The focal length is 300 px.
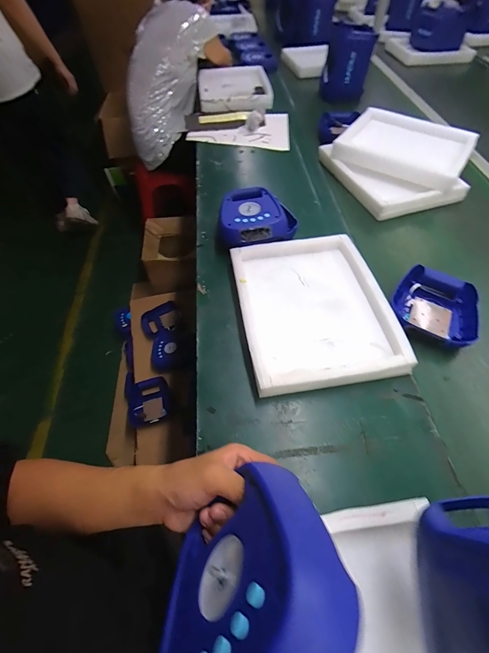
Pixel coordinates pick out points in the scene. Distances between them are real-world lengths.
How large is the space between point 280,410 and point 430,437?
24.7 cm

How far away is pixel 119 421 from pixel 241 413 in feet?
3.047

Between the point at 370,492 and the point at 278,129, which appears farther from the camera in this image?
the point at 278,129

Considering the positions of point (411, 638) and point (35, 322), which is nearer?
point (411, 638)

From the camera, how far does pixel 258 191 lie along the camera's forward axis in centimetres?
77.3

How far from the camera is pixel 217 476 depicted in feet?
0.955

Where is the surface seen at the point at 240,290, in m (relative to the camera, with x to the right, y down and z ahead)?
(-0.009, -0.074, 0.640)

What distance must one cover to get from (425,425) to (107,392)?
124.7cm

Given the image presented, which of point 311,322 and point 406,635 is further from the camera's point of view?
point 311,322

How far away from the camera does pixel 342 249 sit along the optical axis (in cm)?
71.5

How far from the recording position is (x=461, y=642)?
23.8cm

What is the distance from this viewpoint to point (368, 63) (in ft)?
4.081

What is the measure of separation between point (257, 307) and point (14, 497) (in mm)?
463

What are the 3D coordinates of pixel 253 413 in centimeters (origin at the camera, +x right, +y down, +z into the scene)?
(1.6, 15.0, 52.7)

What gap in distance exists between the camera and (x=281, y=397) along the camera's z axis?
55.0 cm

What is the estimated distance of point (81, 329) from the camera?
1527 mm

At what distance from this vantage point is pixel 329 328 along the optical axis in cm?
61.9

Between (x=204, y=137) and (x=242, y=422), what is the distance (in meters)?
1.076

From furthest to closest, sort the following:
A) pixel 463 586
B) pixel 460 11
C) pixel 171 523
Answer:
pixel 460 11 > pixel 171 523 > pixel 463 586

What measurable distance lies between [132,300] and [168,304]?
0.593 ft

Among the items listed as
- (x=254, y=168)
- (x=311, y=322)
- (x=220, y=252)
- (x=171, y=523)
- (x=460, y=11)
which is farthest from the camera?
(x=460, y=11)

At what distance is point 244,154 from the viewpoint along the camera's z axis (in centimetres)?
104.4

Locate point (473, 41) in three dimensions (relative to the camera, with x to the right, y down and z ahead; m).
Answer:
(1.310, -1.627, 1.745)
